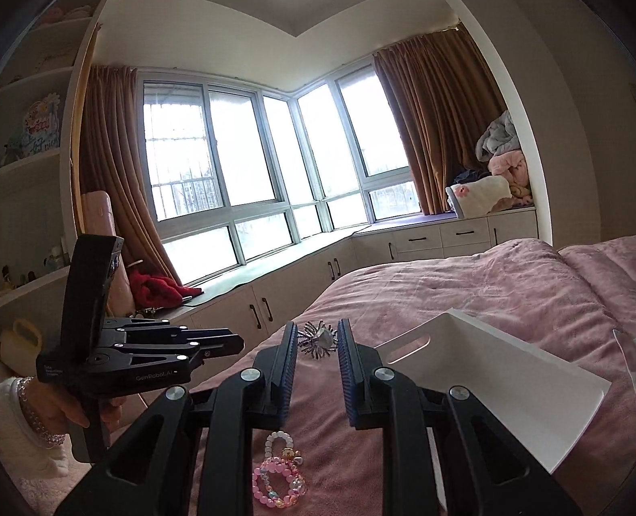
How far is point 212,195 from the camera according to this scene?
1.74 m

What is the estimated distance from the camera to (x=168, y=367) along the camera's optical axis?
0.414 feet

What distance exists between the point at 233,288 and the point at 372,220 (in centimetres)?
175.2

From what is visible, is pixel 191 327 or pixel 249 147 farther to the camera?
pixel 249 147

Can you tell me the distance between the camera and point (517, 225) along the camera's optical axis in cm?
122.1

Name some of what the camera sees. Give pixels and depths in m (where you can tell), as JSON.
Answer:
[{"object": "red cloth", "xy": [157, 290], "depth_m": 0.946}, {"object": "spiky silver brooch", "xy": [319, 339], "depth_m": 0.116}, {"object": "pink bracelets", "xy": [278, 483]}]

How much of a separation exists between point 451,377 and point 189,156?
1.98 metres

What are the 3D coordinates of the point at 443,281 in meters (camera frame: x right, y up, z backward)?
(0.354, -0.066, -0.638)

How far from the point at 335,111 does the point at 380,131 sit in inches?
22.84

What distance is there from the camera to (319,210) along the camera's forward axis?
9.123 ft

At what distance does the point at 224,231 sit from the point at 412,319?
5.421 ft

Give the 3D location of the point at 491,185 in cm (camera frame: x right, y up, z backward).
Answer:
(111.3, 47.3, -126.5)

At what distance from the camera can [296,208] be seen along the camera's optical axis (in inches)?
96.93

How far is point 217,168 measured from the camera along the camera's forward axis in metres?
1.73

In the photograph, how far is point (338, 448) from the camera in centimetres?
26.0

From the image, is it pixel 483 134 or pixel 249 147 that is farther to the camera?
pixel 249 147

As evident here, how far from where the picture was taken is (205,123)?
1665 millimetres

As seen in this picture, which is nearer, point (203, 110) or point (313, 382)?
point (313, 382)
